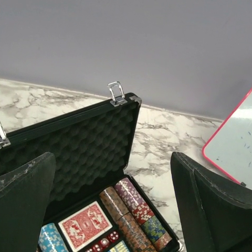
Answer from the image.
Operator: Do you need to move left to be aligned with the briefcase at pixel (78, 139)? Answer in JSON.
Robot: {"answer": true}
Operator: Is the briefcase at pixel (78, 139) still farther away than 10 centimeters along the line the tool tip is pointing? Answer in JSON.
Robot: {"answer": true}
